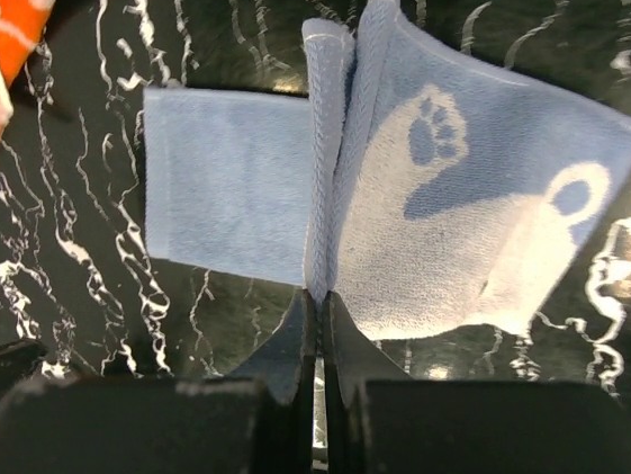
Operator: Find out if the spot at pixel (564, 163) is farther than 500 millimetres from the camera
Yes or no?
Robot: No
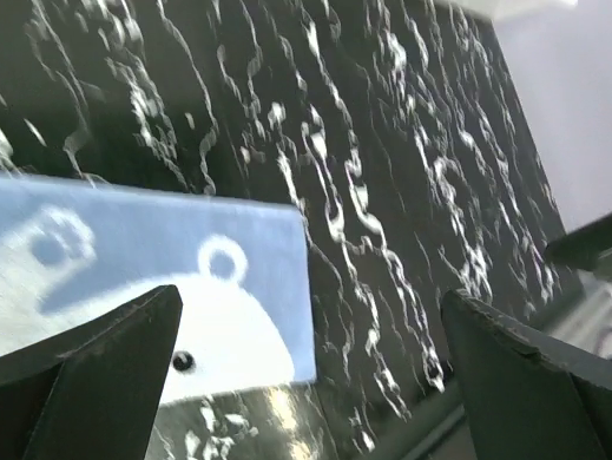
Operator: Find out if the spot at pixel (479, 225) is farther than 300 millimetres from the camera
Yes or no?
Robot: Yes
